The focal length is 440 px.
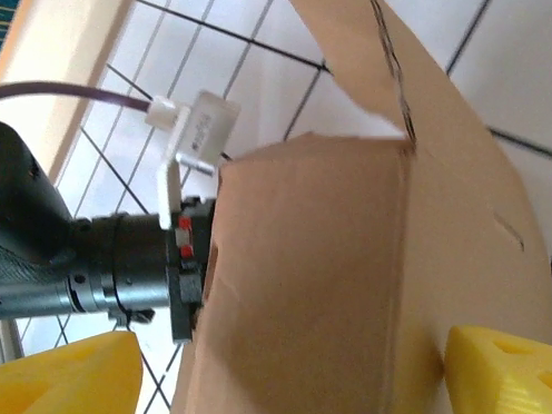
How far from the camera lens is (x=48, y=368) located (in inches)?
2.90

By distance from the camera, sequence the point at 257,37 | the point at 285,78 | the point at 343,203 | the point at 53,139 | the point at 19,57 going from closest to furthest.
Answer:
the point at 343,203, the point at 285,78, the point at 257,37, the point at 19,57, the point at 53,139

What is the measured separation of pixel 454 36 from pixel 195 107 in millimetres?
158

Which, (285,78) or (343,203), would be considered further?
(285,78)

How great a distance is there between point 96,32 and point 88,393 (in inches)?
28.93

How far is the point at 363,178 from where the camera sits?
0.092 meters

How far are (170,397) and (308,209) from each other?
33.0 centimetres

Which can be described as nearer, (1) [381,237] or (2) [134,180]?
(1) [381,237]

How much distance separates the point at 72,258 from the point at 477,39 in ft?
0.842

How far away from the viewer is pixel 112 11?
0.687 meters

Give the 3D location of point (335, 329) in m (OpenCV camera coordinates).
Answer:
(0.012, 0.024, 0.087)

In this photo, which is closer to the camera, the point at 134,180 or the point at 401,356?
the point at 401,356

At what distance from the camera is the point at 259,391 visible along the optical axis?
0.304ft

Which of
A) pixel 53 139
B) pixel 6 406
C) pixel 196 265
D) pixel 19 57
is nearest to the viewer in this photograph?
pixel 6 406

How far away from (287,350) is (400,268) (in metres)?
0.028

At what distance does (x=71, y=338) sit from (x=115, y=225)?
0.344 metres

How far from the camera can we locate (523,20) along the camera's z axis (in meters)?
0.228

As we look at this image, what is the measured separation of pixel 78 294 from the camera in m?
0.242

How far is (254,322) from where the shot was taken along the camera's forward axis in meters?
0.098

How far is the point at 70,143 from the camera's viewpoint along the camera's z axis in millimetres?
682

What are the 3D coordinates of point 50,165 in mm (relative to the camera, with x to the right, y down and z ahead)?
(-383, -71, 746)

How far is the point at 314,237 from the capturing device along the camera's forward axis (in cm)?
9.5

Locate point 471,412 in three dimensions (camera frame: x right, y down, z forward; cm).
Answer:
(3.5, 3.7, 8.0)
